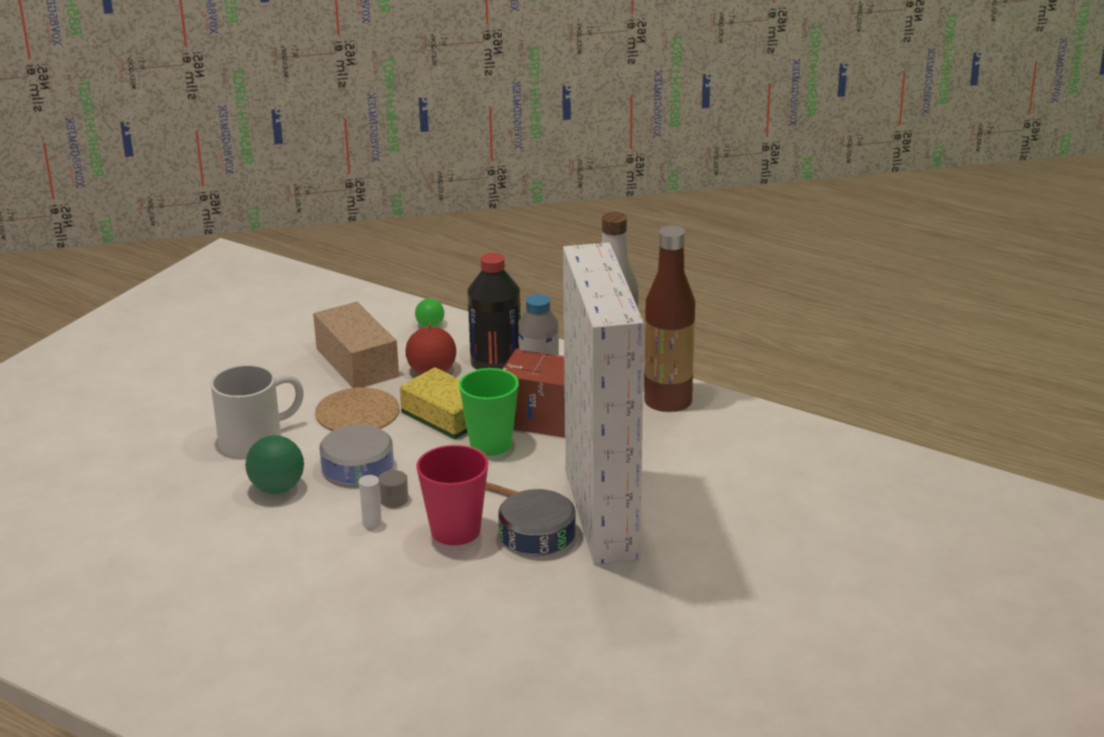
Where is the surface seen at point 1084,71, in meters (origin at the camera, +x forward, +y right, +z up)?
(4.912, 1.466, 0.818)

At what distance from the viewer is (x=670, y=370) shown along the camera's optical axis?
2153 millimetres

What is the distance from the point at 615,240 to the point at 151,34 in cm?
258.2

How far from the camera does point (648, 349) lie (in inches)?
84.90

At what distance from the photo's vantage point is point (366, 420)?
2.168 metres

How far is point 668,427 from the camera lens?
2.153m

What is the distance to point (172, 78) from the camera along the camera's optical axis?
14.600 feet

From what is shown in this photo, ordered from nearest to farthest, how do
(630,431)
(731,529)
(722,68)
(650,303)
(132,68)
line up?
1. (630,431)
2. (731,529)
3. (650,303)
4. (132,68)
5. (722,68)

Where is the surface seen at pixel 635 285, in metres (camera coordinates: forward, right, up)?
(2.161, 0.101, 0.101)

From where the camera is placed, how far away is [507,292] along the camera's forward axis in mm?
2222

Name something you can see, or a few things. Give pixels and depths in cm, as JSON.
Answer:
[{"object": "bottle", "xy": [669, 329], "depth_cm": 212.4}]

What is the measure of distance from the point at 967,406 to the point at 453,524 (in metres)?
2.204

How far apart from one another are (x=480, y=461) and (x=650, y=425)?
28.9cm

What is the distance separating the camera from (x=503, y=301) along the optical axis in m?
2.218

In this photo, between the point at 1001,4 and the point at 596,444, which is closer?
the point at 596,444

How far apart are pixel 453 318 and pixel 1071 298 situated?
93.15 inches

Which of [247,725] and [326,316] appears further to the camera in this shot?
[326,316]

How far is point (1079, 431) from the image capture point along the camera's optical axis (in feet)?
12.460
